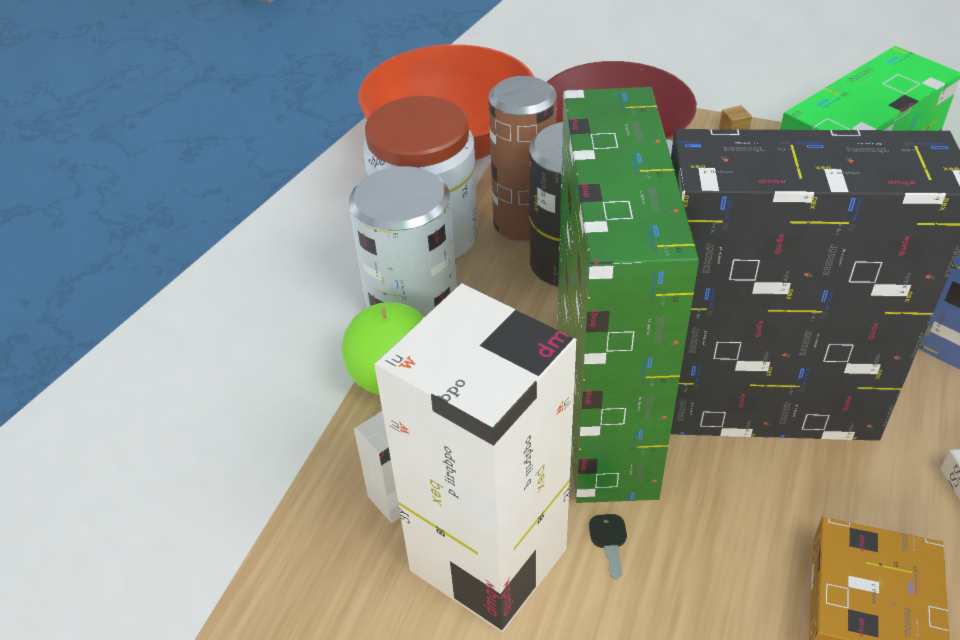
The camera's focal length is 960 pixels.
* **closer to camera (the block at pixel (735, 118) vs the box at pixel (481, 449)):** The box.
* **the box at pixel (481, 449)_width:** 10 centimetres.
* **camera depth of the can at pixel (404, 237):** 68 centimetres.
